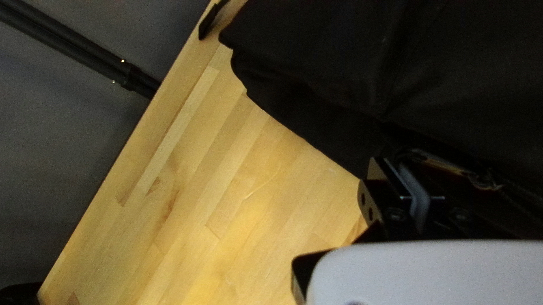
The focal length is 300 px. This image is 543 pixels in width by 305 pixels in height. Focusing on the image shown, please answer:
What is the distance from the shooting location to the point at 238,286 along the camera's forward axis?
0.299 meters

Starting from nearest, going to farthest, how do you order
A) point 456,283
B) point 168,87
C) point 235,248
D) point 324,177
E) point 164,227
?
point 456,283 → point 324,177 → point 235,248 → point 164,227 → point 168,87

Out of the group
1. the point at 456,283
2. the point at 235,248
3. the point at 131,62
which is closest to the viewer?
the point at 456,283

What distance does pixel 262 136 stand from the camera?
0.336m

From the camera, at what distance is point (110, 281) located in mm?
393

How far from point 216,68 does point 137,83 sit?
0.885 ft

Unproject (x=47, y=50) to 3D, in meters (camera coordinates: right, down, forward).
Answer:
(-0.354, -0.175, 0.470)

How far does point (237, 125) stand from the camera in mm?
359

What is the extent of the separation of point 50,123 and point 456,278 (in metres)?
0.618

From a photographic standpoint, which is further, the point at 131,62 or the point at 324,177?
the point at 131,62

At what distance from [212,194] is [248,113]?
0.350ft

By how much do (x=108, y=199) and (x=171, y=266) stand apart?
0.173 m

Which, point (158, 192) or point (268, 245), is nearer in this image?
point (268, 245)

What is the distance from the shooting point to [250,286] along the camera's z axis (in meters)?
0.292

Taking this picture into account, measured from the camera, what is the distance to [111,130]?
594 millimetres

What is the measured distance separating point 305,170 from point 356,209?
64 millimetres

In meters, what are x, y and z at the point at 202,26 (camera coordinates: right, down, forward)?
(-0.102, -0.201, 0.442)

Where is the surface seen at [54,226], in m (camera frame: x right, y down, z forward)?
(-0.428, 0.134, 0.585)

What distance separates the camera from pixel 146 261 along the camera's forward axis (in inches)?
14.63

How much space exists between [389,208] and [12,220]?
657 millimetres

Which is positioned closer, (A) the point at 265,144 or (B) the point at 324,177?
(B) the point at 324,177

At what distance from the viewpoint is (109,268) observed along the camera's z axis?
1.315 ft

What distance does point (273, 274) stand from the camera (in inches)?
11.18
